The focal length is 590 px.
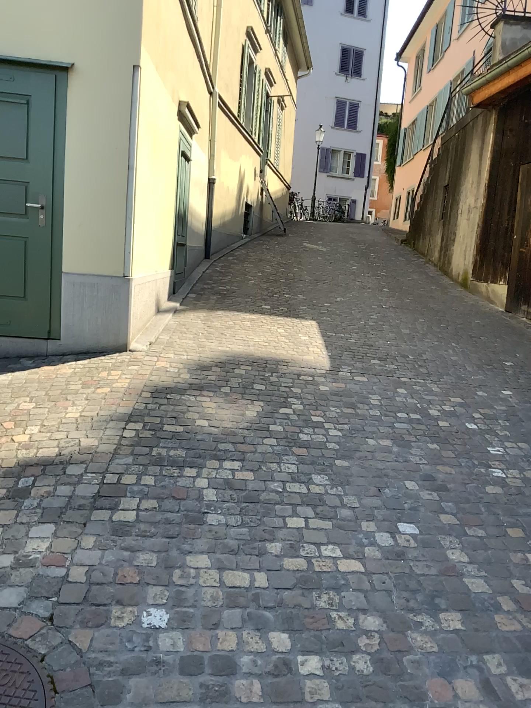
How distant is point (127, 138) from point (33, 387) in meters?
2.12

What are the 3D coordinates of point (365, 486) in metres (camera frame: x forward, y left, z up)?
(3.15, -0.53, -0.72)

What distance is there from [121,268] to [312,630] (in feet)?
11.5

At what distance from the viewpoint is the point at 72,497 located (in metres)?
2.76

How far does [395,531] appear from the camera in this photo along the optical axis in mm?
2762

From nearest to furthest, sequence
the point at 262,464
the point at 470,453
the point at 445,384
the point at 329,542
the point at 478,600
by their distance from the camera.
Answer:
1. the point at 478,600
2. the point at 329,542
3. the point at 262,464
4. the point at 470,453
5. the point at 445,384

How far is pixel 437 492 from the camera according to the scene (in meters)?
3.16

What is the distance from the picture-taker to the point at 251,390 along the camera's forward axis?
4379 millimetres

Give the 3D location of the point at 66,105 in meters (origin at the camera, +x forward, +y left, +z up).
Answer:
(4.55, 1.55, 1.91)

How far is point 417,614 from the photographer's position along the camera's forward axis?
223 centimetres

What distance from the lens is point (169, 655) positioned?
1910mm

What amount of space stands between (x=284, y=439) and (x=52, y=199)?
2.72 metres

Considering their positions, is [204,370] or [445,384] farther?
[445,384]

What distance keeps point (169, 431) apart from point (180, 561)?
48.8 inches

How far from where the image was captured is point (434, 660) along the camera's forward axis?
2020mm

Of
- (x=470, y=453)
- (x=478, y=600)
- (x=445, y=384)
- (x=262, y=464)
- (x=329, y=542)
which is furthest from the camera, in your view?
(x=445, y=384)

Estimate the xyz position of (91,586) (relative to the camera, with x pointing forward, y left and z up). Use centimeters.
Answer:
(220, 65, -87)

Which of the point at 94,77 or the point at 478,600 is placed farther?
the point at 94,77

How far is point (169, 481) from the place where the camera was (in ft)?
9.77

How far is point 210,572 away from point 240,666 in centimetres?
49

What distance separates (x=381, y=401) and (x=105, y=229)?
2587mm

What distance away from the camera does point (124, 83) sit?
469cm
